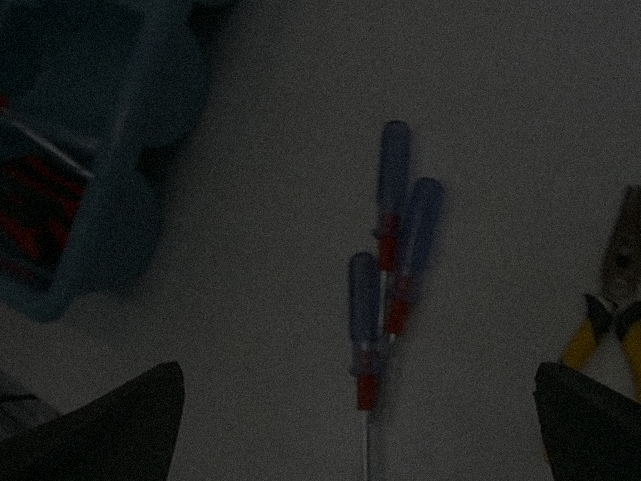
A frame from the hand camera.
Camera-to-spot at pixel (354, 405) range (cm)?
38.1 centimetres
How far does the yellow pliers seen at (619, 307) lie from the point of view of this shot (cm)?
30.6 centimetres
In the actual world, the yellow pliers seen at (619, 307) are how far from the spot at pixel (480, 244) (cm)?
9.1 centimetres
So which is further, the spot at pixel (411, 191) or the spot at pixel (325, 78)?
The spot at pixel (325, 78)
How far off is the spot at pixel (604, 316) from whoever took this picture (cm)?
30.6 centimetres
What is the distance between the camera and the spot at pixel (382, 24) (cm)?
44.1 centimetres
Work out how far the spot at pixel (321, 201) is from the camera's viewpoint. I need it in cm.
43.2 centimetres
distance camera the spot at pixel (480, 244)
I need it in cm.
36.4 centimetres
